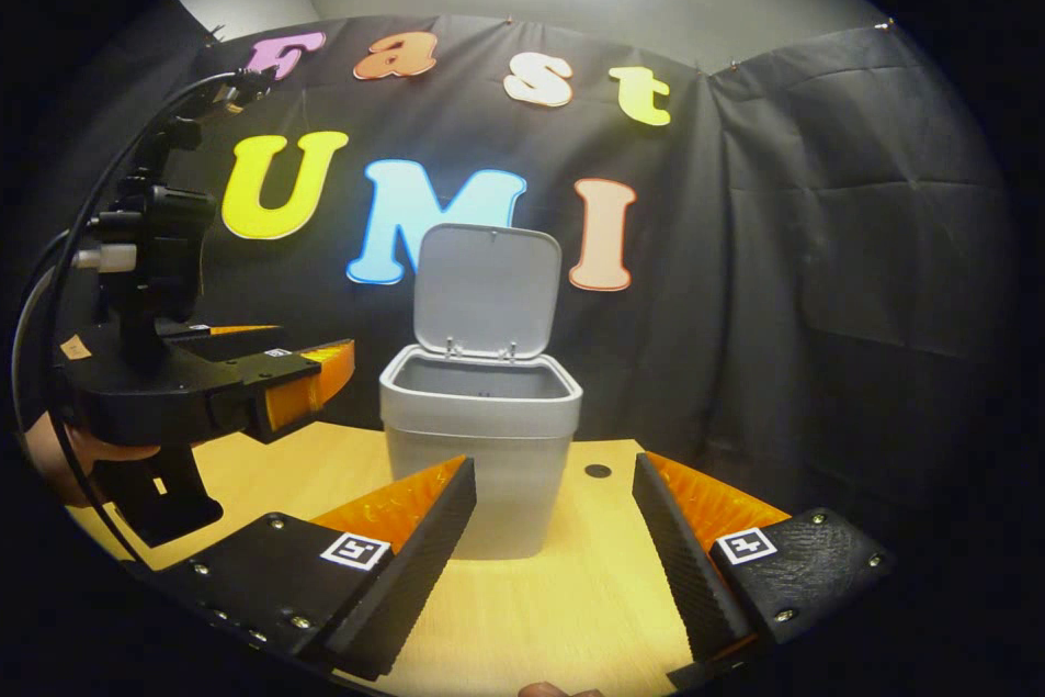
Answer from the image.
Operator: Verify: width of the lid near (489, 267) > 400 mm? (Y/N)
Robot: N
